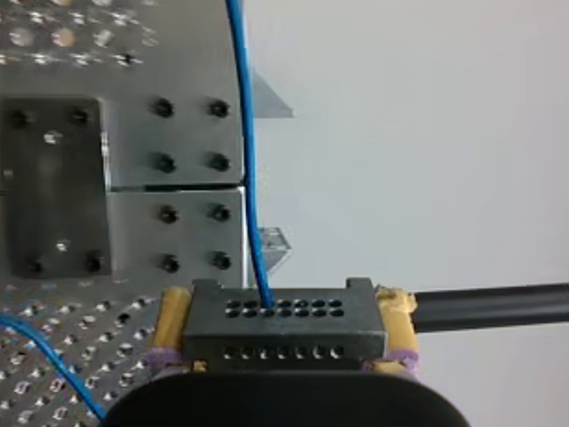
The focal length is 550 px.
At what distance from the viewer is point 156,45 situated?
29.5cm

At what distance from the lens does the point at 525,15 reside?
35.9 centimetres

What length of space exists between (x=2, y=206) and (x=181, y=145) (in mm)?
102

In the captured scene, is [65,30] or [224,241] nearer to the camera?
[65,30]

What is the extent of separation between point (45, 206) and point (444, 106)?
9.92 inches

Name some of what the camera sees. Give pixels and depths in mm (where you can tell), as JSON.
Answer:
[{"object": "black connector", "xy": [283, 326]}, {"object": "black rod", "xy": [531, 302], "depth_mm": 413}]

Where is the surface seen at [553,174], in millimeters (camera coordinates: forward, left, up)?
(395, -189, 27)

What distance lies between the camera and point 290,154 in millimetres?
363

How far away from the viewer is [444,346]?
0.424 m

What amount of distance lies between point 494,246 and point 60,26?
314 millimetres

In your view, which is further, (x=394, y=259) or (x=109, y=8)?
(x=394, y=259)

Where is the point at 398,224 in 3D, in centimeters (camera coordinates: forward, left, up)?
(38.8, -7.9, -0.8)

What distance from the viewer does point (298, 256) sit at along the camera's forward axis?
1.257 feet

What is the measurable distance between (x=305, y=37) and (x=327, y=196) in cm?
10.3

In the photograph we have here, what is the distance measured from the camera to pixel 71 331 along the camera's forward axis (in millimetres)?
326

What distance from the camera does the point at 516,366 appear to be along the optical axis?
0.439m

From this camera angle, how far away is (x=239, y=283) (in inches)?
13.29

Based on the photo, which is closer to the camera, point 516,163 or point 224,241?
point 224,241
